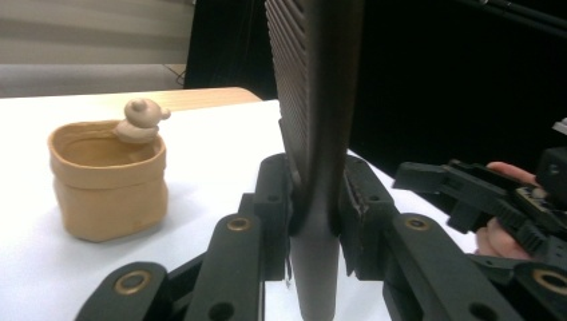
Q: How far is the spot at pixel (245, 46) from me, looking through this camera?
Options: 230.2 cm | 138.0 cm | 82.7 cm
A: 138.0 cm
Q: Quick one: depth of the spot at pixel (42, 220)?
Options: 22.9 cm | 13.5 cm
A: 22.9 cm
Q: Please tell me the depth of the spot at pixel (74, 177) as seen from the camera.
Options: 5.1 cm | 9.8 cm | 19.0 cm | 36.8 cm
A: 19.0 cm
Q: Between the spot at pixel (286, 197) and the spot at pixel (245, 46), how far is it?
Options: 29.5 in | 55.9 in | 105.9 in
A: 55.9 in
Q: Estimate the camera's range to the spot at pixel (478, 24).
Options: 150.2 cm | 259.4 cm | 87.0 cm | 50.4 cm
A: 87.0 cm
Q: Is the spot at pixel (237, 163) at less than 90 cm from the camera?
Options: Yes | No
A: Yes
